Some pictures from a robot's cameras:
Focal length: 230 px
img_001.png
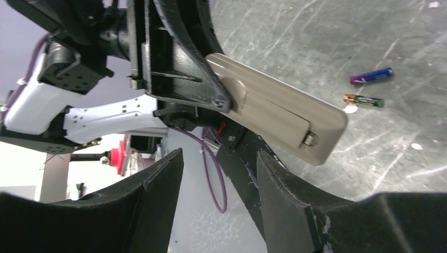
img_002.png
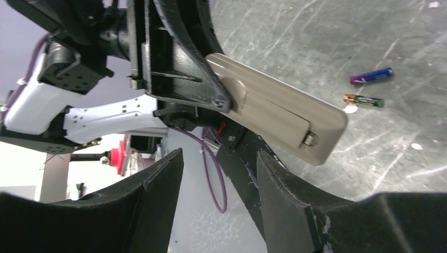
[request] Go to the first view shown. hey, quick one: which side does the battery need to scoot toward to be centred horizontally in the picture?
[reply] left
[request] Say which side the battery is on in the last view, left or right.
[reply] right
